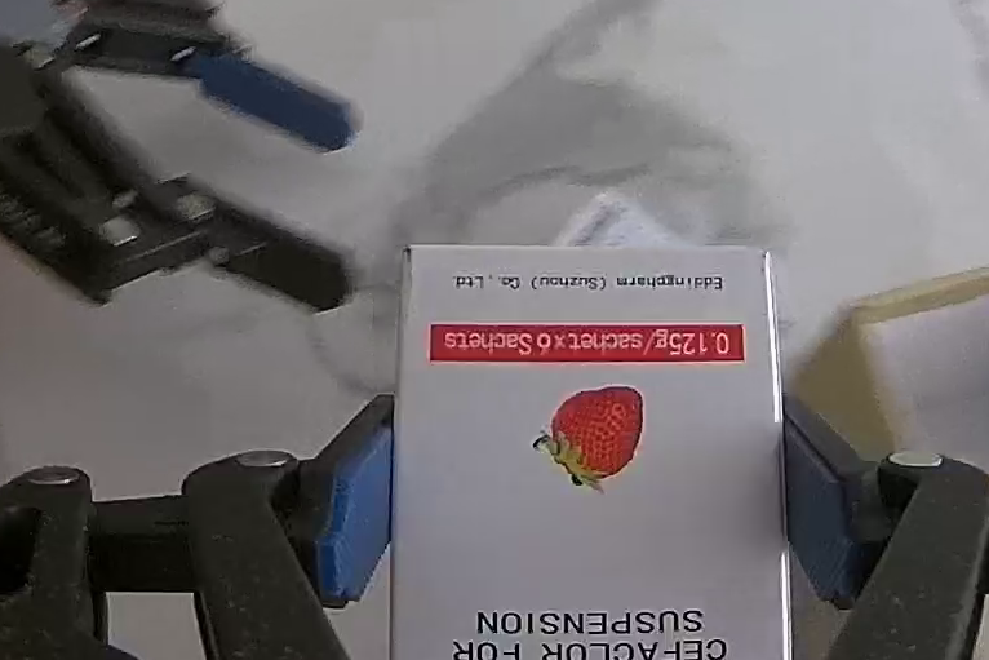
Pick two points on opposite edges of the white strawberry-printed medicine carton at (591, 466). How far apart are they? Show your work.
Real size ≈ 4.9 cm
Edges: (394, 466), (780, 466)
Size in pixels = 780 − 394 = 386 px
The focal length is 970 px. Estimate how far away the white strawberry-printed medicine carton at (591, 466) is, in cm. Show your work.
Distance from the camera = focal length × real size ÷ size in pixels = 970 × 4.9 ÷ 386 = 12.3 cm
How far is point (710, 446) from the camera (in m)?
0.122
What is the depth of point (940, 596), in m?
0.066
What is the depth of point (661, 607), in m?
0.111
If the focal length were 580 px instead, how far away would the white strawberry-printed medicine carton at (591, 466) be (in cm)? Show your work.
Distance from the camera = focal length × real size ÷ size in pixels = 580 × 4.9 ÷ 386 = 7.4 cm
